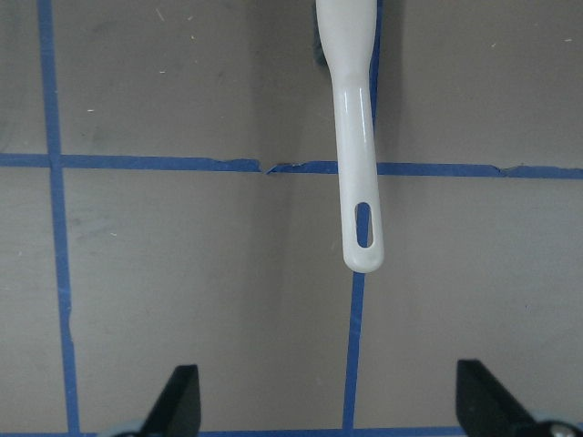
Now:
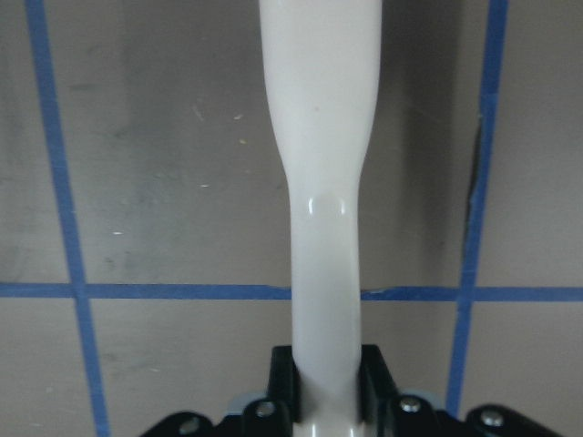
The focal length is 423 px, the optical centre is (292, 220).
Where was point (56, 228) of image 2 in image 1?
[39, 104]
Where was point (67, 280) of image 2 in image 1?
[45, 151]
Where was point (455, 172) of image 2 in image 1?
hidden
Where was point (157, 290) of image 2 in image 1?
[119, 161]
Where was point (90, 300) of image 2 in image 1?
[63, 170]
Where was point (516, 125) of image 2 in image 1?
[393, 33]
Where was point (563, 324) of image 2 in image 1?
[442, 197]
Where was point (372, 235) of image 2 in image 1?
[291, 117]
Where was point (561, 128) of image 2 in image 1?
[425, 37]
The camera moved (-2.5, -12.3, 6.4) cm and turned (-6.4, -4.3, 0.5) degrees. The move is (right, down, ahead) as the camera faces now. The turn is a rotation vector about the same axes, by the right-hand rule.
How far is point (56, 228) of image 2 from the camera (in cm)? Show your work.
Match in image 1: (39, 104)
Lens distortion: small
Without the rotation = (39, 104) rotated by (6.4, 4.3, -0.5) degrees = (71, 60)
Disparity in y = 60 - 228 = -168 px
Pixels from centre = 60 - 220 = -160 px
Depth = (focal length × move down - pixels from centre × move ahead) / disparity = (423 × (-12.3) - (-160) × 6.4) / (-168) = (-5202.9 - (-1024)) / (-168) = -4178.9 / (-168) = 24.9 cm
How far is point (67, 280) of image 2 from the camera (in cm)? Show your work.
Match in image 1: (45, 151)
Lens distortion: small
Without the rotation = (45, 151) rotated by (6.4, 4.3, -0.5) degrees = (80, 107)
Disparity in y = 107 - 280 = -173 px
Pixels from centre = 107 - 220 = -113 px
Depth = (focal length × move down - pixels from centre × move ahead) / disparity = (423 × (-12.3) - (-113) × 6.4) / (-173) = (-5202.9 - (-723.2)) / (-173) = -4479.7 / (-173) = 25.9 cm
